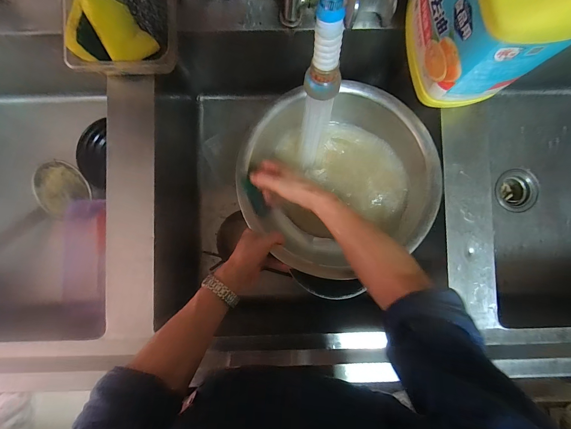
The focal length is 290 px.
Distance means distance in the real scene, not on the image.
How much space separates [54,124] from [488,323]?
1.063 m

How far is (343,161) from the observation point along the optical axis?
56.9 cm

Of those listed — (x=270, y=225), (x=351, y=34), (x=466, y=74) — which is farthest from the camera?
(x=351, y=34)

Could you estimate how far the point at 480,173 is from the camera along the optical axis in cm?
50.4

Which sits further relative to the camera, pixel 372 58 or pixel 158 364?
pixel 372 58

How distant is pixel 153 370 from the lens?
32.1 centimetres

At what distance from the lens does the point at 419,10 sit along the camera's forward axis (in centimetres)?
42.7

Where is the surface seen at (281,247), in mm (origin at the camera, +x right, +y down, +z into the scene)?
(-6, 54, 477)

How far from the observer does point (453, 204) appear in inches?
19.56

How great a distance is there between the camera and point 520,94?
0.723 metres

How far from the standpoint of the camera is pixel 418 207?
1.627 feet

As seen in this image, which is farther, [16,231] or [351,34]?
[16,231]

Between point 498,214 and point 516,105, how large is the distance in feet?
0.898

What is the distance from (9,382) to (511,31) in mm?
1080

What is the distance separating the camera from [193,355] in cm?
34.9

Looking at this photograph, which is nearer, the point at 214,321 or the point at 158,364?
the point at 158,364

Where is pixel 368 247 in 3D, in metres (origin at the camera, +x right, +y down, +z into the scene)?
(0.108, 0.043, 0.379)

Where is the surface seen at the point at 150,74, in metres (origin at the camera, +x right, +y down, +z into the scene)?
(-0.218, -0.226, 0.471)

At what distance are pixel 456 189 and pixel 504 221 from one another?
38.4 cm

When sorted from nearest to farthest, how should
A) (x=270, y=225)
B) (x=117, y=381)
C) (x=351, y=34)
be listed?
(x=117, y=381)
(x=270, y=225)
(x=351, y=34)

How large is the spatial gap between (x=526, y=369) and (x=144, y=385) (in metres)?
0.565

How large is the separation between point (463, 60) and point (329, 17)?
194 millimetres

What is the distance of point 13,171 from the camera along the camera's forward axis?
735mm
